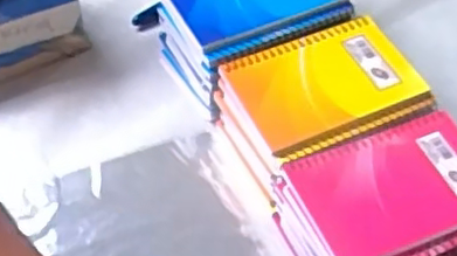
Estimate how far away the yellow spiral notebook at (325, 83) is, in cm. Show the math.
Edge pixels: (237, 123), (403, 55)
Actual size ~ 13.1 cm
Size in pixels = sqrt((403 - 237)**2 + (123 - 55)**2) = 179 px
Focal length ~ 740 px
Depth = focal length * actual size / size in pixels = 740 * 13.1 / 179 = 54.2 cm
